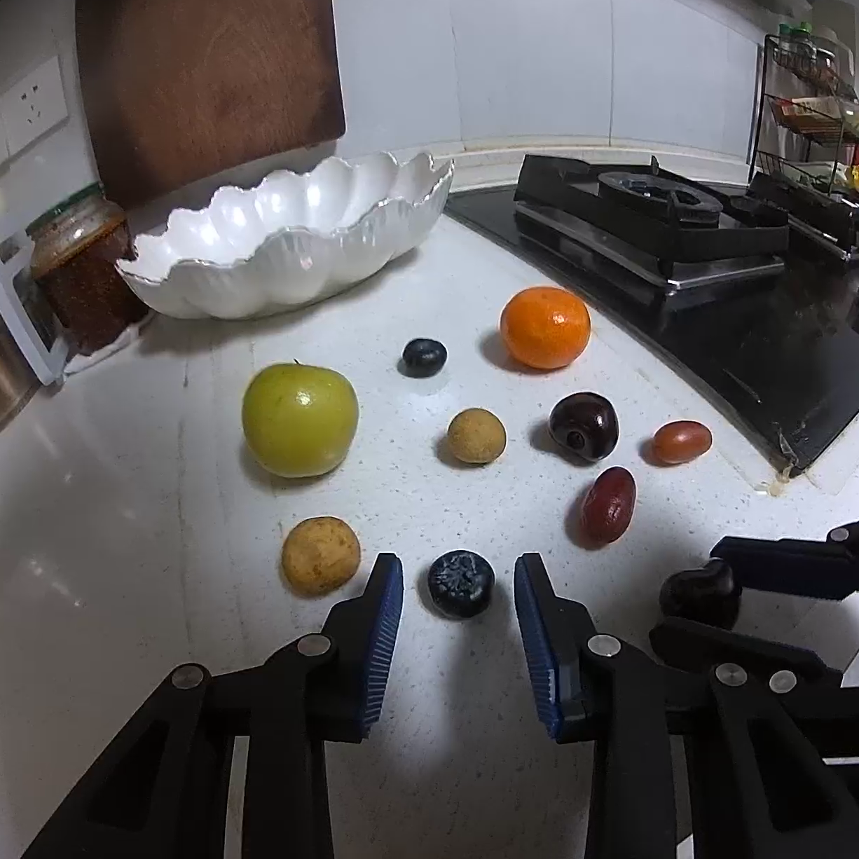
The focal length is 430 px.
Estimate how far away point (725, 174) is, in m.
0.594
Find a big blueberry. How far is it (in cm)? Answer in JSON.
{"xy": [460, 583], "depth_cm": 13.0}
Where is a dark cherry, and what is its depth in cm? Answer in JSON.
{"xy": [583, 427], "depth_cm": 16.0}
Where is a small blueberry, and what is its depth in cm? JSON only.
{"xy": [424, 357], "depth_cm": 20.8}
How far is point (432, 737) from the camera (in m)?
0.108
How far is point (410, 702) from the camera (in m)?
0.115
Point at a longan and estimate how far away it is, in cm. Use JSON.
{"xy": [476, 436], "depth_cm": 16.3}
